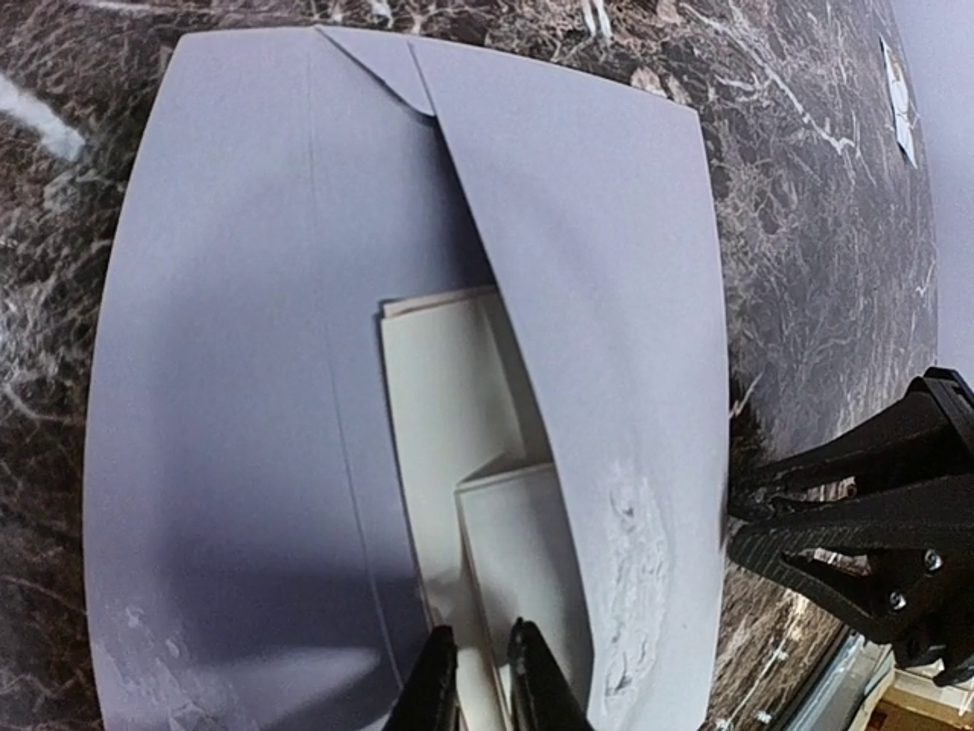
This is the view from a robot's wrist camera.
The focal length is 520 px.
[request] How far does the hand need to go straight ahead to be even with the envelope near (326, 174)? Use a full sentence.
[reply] In the pointing direction, the distance still to close between the jaws and the envelope near (326, 174) is 0.016 meters.
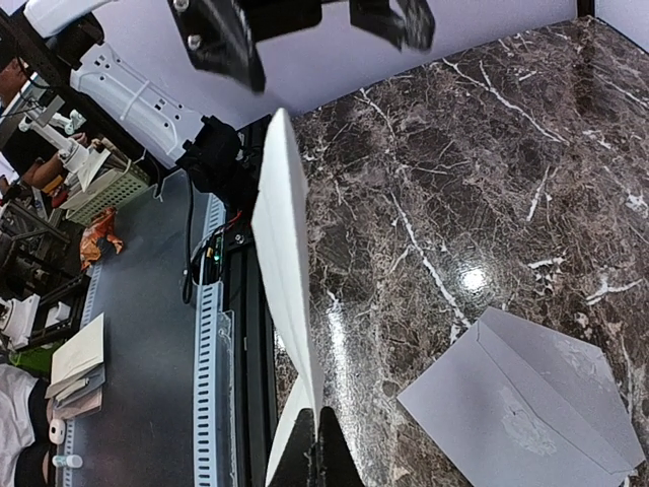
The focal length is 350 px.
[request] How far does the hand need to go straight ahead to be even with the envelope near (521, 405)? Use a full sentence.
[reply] In the pointing direction, the distance still to close between the jaws and the envelope near (521, 405) is 0.102 meters.
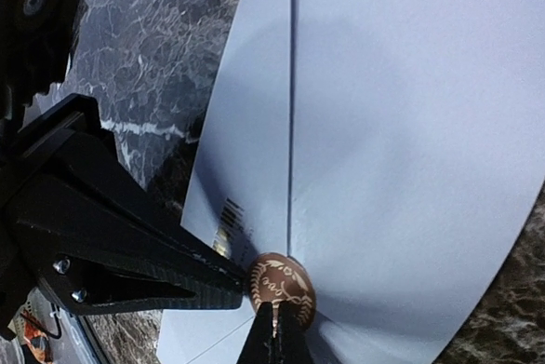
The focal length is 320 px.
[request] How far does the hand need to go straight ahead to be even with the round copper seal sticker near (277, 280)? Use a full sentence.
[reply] In the pointing direction, the distance still to close between the jaws and the round copper seal sticker near (277, 280) is 0.009 meters.
